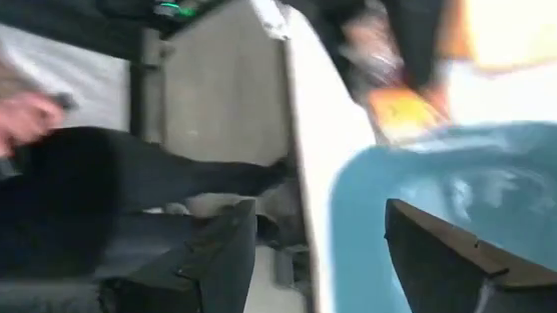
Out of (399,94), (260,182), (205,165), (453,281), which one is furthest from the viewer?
(260,182)

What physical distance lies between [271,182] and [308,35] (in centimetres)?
100.2

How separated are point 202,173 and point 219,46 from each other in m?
1.02

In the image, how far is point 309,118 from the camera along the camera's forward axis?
0.43m

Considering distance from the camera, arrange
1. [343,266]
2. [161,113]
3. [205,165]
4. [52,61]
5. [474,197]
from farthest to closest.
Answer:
1. [161,113]
2. [52,61]
3. [205,165]
4. [474,197]
5. [343,266]

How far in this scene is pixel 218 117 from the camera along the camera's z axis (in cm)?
181.0

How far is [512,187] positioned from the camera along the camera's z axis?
28.7 cm

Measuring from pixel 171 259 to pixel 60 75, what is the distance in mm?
2163

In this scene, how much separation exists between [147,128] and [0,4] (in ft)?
3.09

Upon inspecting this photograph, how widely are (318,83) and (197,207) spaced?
1457 millimetres

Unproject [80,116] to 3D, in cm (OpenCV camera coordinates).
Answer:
(-110.8, -22.5, 185.3)

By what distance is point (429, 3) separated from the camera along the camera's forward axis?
0.11 m

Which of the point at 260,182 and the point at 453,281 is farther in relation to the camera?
the point at 260,182

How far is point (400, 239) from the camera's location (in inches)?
3.55

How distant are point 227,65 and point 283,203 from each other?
60.19 inches

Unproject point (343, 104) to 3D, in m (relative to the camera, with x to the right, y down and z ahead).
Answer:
(0.082, -0.066, 0.405)

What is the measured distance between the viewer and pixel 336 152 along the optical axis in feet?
1.33

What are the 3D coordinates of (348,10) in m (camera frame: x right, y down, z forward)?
(0.034, -0.071, 0.154)

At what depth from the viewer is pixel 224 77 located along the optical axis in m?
1.81

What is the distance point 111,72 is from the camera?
2.08 m

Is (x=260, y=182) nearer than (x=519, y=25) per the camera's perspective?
No

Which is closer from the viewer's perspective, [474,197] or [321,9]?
[321,9]

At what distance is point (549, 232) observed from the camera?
268 mm
